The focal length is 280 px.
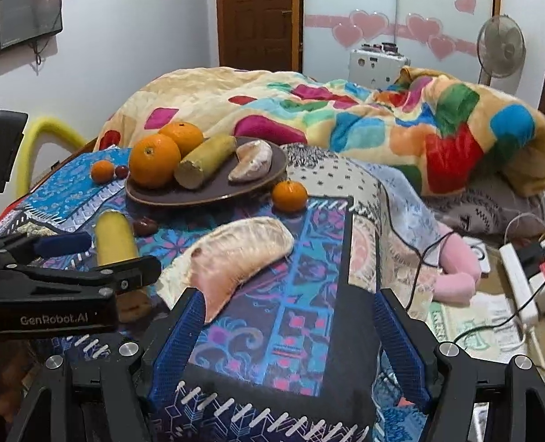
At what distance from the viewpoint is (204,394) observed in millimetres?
131

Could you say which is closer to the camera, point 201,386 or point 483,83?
point 201,386

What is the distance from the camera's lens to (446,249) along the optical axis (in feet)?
1.398

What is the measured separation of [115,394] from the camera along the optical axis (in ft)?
0.172

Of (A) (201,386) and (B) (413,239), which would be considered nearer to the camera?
(A) (201,386)

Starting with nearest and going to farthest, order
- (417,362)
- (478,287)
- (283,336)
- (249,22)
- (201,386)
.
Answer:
1. (417,362)
2. (201,386)
3. (283,336)
4. (478,287)
5. (249,22)

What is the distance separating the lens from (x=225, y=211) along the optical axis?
0.268 metres

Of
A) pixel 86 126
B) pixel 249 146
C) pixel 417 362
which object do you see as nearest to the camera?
pixel 417 362

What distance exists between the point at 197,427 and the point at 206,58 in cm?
303.4

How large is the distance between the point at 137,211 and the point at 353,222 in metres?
0.222

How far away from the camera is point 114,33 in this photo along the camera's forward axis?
1.263 m

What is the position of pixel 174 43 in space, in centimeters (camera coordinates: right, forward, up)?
(-84.5, 191.1, 149.2)

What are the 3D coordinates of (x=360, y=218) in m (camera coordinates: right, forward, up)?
(0.083, 0.255, 0.002)

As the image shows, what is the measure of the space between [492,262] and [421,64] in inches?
70.49

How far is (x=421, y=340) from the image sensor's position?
7.3 cm

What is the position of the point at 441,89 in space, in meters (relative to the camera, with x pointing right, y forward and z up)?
(0.442, 0.579, 0.352)

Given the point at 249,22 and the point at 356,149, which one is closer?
the point at 356,149

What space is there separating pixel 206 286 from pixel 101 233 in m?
0.104

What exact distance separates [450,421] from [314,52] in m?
2.209

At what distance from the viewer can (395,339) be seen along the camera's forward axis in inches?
3.26

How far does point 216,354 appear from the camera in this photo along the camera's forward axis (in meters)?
0.151

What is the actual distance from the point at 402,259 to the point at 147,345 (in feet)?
1.307

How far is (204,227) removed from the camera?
0.253 metres
